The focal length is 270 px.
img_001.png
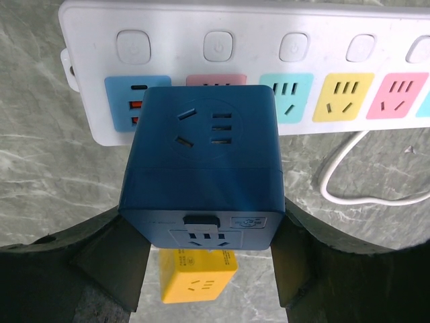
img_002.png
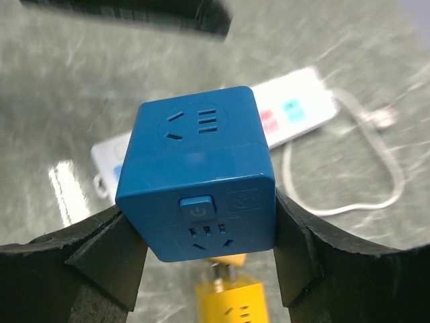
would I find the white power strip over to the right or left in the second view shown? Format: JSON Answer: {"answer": "right"}
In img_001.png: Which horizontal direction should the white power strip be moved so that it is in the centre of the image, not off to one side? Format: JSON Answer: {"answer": "left"}
